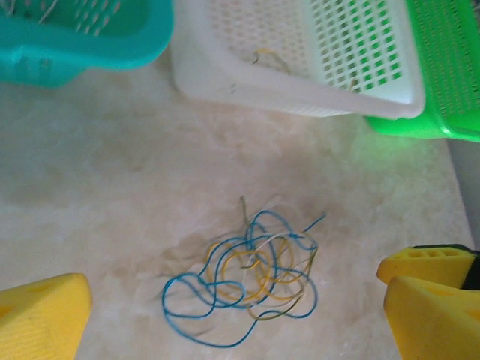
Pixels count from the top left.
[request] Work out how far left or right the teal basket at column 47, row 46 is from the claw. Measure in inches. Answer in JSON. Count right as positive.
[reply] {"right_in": -2.8}
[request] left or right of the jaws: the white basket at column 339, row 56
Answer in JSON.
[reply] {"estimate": "right"}
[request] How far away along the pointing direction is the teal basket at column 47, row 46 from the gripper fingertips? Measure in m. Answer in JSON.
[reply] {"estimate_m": 0.050}
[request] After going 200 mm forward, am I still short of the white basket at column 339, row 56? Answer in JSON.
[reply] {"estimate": true}
